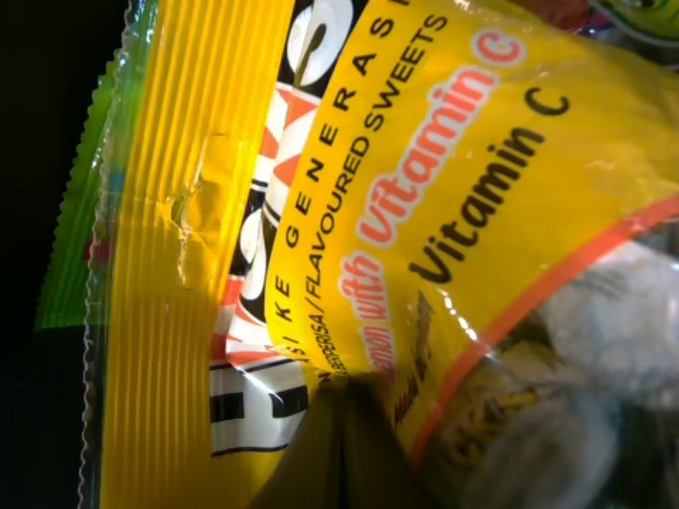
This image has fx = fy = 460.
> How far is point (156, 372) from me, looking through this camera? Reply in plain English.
The range from the camera to point (156, 372) is 9.1 cm.
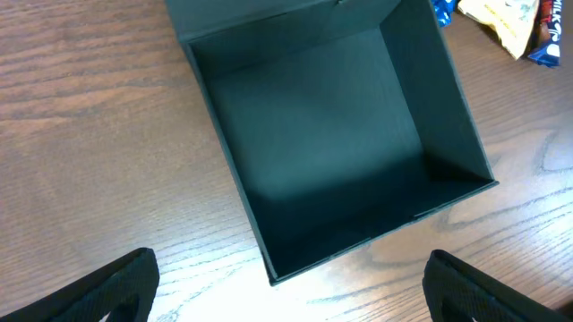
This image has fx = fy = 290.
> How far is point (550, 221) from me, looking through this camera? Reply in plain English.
The range from the camera to point (550, 221) is 33.3 cm.
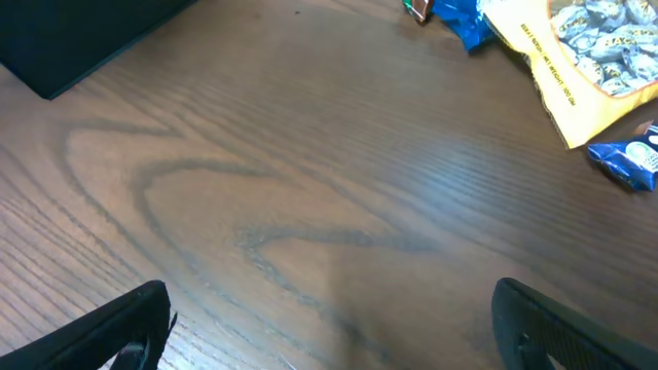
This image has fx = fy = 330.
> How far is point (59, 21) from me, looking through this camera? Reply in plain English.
The range from the camera to point (59, 21) is 26.0 cm.
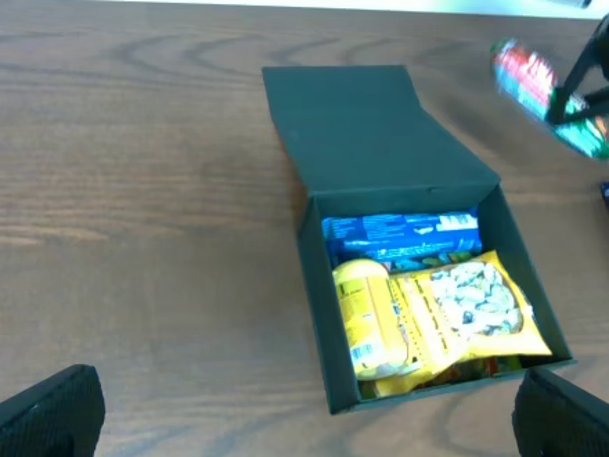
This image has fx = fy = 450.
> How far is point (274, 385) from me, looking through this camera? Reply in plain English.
The range from the camera to point (274, 385) is 40.0 cm.
